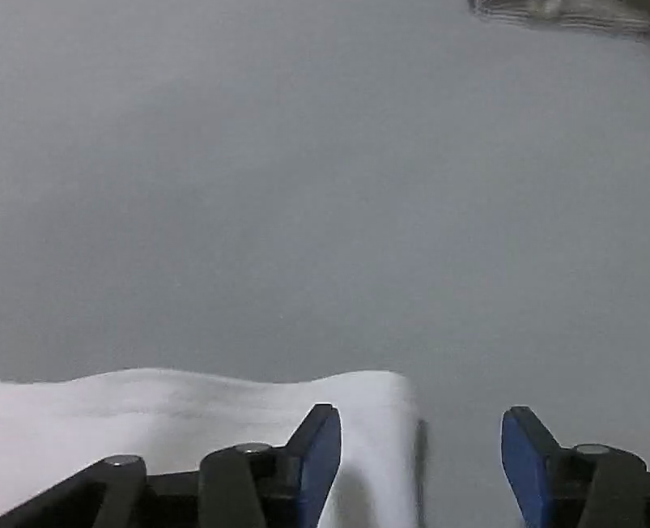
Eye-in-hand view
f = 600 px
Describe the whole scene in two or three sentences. A robot gripper with two dark fingers reaches in from the bottom of the view over a plain grey surface. White fabric lies at the lower left beneath one of the fingers. Part of another greyish item shows at the top right corner.
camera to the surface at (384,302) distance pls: roughly 25.8 cm
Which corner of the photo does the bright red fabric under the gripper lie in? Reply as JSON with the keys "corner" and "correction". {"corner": "bottom left", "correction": "The fabric is white, not bright red."}
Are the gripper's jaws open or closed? The gripper's jaws are open.
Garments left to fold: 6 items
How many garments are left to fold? There are 6 items left to fold.
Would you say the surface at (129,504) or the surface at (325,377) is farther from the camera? the surface at (325,377)
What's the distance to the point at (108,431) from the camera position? roughly 20.3 cm
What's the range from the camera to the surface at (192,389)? roughly 20.9 cm
